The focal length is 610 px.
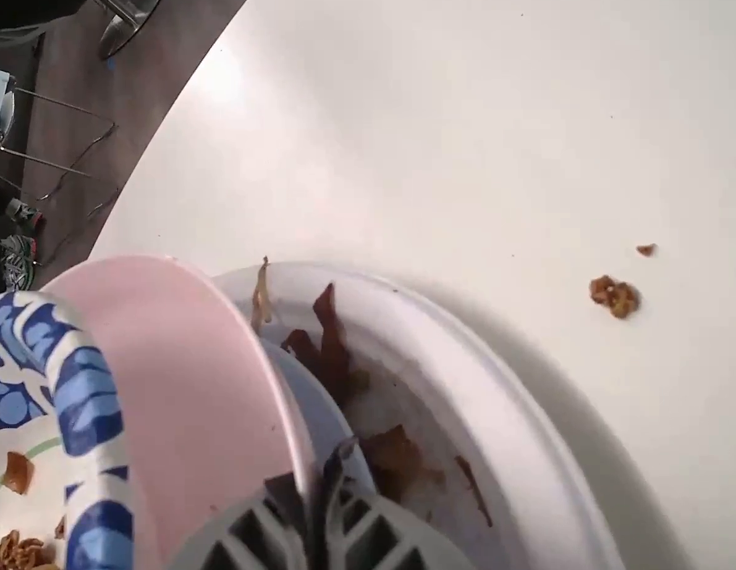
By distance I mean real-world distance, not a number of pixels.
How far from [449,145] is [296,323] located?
0.08 metres

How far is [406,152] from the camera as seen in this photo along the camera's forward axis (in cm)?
22.4

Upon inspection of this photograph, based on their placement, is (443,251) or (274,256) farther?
(274,256)

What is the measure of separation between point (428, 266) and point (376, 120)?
0.263 ft

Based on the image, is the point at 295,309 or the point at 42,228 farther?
the point at 42,228

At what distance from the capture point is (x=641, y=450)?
132mm

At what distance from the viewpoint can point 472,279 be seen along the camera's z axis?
18.1 cm

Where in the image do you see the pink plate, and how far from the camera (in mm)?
(201, 410), 162 mm

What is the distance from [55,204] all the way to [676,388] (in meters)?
2.95

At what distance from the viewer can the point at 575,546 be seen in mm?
111

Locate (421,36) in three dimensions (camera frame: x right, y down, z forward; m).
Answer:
(0.023, -0.104, 0.253)

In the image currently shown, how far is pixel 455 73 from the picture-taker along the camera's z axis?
0.23 meters

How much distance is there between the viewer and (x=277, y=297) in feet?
0.65

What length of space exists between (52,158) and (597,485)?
3336 mm

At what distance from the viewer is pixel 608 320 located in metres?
0.15

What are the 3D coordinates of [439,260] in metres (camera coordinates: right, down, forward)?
(0.023, -0.008, 0.191)

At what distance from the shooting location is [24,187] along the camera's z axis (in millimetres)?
2966

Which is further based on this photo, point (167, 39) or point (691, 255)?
point (167, 39)
